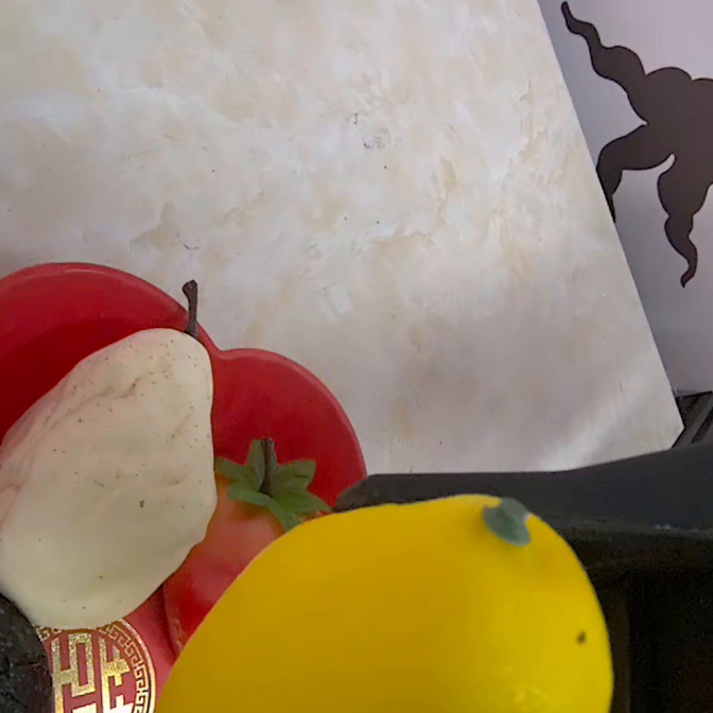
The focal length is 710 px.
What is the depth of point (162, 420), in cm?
21.3
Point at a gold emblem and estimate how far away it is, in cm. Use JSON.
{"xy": [105, 685], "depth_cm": 25.3}
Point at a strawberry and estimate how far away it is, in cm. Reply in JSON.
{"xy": [261, 491], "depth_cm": 25.2}
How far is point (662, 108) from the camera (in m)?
0.60
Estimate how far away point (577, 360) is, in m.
0.52
